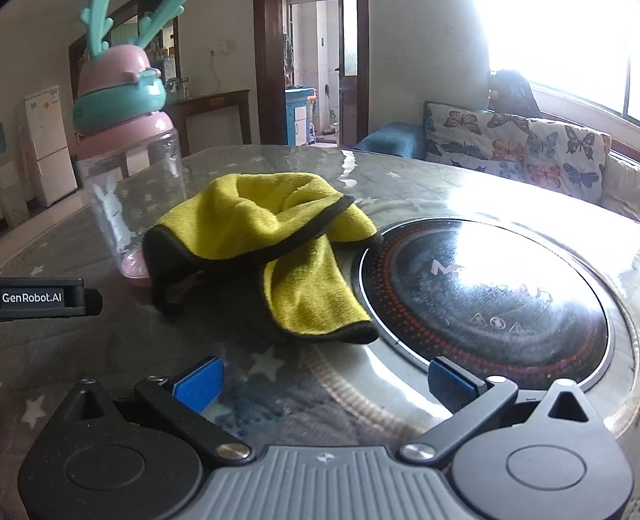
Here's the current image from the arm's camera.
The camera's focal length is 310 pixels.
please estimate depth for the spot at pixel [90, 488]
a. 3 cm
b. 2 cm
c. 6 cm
a
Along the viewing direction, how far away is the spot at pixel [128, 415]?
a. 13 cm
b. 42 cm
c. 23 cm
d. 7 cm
d
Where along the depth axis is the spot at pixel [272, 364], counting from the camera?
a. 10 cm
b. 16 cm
b
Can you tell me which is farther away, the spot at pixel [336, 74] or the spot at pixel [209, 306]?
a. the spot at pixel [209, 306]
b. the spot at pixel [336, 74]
b
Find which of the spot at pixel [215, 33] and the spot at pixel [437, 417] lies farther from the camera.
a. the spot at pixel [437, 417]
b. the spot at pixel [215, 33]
b
